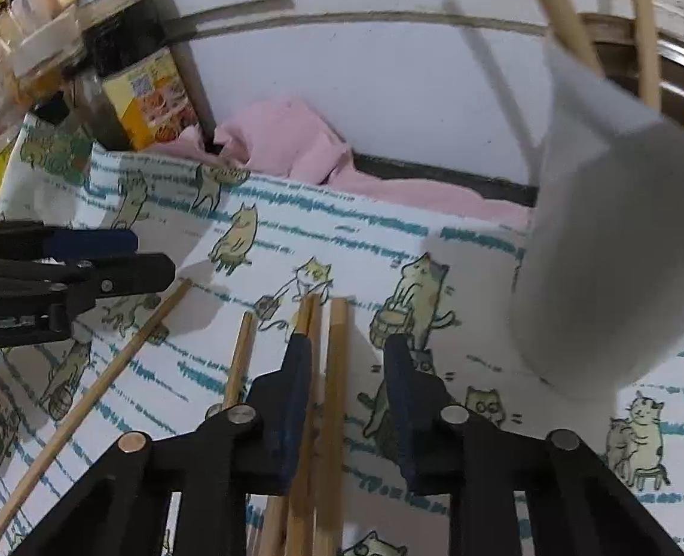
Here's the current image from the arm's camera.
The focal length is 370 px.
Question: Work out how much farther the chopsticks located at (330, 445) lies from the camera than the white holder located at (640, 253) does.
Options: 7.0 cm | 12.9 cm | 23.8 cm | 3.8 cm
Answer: 7.0 cm

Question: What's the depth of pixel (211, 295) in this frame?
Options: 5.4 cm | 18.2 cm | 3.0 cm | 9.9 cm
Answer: 18.2 cm

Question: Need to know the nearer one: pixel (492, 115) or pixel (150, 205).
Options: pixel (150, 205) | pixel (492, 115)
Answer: pixel (492, 115)

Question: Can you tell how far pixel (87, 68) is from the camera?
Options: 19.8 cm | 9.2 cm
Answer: 19.8 cm

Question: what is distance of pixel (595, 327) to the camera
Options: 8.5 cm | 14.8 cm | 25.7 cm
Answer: 8.5 cm

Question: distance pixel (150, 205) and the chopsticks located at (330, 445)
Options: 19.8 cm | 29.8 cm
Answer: 19.8 cm

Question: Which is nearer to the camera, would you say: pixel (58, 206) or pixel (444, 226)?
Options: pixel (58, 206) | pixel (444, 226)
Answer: pixel (444, 226)

